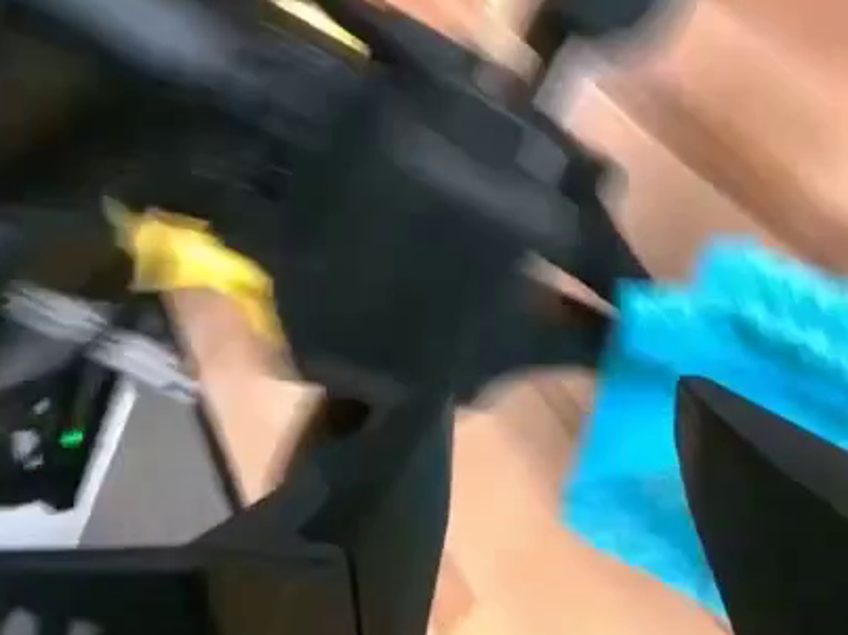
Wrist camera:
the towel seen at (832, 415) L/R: right
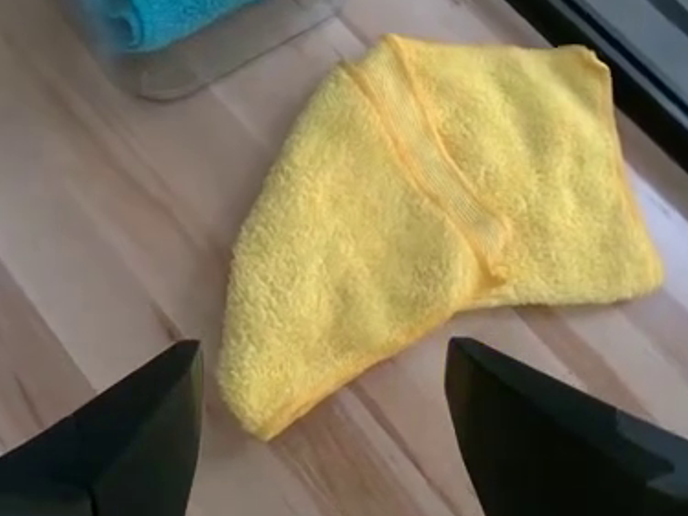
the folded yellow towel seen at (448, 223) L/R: right
